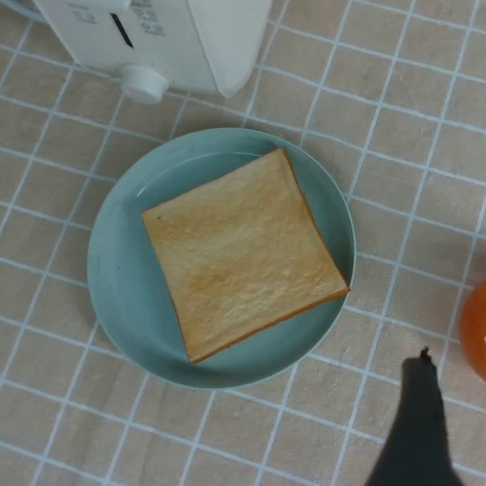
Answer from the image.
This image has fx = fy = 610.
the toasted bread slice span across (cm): 10.4
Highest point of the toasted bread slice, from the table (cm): 3.6
